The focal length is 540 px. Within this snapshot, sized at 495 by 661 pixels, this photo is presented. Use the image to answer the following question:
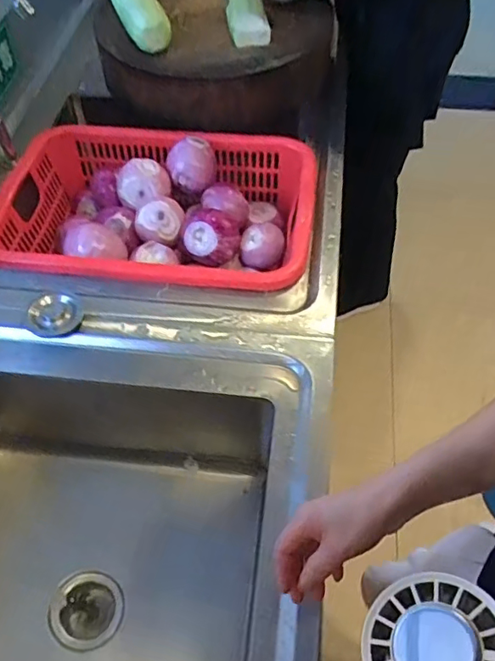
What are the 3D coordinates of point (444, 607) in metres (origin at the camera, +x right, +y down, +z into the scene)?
(0.088, 0.125, 0.230)

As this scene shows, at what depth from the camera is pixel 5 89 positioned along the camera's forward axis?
1.03 metres

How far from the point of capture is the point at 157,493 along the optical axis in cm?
84.7

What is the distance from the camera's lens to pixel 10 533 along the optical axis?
2.595 ft

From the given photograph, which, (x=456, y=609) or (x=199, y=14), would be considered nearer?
(x=456, y=609)

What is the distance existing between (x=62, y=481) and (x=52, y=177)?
0.55 metres

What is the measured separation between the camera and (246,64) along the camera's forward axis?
40.60 inches

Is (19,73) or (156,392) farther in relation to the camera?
(19,73)

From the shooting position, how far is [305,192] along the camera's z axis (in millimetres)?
933

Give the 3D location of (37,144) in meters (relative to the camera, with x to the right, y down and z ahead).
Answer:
(-0.364, -0.308, 0.984)

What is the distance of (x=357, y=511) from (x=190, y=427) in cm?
40.4

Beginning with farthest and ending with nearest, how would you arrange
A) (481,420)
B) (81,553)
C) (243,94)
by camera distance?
(243,94) → (81,553) → (481,420)

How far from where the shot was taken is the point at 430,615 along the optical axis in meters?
0.23

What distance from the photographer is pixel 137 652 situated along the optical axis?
28.12 inches

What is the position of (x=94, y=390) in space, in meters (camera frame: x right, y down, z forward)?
(-0.216, 0.091, 0.754)

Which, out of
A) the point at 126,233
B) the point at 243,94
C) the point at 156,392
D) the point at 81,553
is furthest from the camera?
the point at 243,94

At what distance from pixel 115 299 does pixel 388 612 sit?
2.078 feet

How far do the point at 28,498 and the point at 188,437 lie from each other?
275mm

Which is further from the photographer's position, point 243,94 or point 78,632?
point 243,94

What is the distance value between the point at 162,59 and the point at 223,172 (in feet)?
0.69

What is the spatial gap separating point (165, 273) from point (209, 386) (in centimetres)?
20.8

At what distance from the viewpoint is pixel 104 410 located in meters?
0.80

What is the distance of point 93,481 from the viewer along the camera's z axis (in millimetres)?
853
